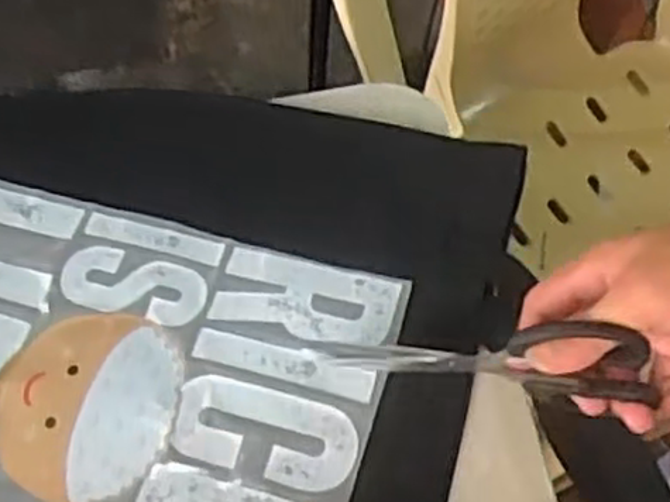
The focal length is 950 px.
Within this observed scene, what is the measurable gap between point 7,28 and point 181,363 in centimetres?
147.3

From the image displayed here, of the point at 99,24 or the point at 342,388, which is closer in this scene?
the point at 342,388

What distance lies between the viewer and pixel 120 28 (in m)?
1.882

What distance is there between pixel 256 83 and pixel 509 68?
0.792 metres

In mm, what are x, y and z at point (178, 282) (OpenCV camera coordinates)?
(-93, 19, 562)

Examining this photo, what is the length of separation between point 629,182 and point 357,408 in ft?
1.858

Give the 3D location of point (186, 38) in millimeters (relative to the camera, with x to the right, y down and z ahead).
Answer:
(-269, -386, 1719)

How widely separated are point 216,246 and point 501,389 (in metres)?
0.191

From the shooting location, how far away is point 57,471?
510 millimetres

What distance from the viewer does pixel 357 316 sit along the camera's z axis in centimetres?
54.4

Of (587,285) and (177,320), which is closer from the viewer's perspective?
(587,285)

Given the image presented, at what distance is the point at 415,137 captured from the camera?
0.591 metres

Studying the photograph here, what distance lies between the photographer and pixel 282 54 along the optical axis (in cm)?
168.9

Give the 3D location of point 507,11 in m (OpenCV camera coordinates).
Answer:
(0.169, -0.235, 0.930)

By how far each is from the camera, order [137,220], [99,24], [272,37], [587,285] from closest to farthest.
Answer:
[587,285] < [137,220] < [272,37] < [99,24]

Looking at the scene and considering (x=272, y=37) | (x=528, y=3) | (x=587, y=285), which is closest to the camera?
(x=587, y=285)

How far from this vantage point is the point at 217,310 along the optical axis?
0.554 meters

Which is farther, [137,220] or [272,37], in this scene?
[272,37]

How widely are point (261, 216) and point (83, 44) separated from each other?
1.421 metres

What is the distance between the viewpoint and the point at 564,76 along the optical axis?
3.273 ft

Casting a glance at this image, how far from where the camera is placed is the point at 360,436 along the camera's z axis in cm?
51.4

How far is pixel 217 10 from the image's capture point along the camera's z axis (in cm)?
169.3

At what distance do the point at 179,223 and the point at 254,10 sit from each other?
3.975 ft
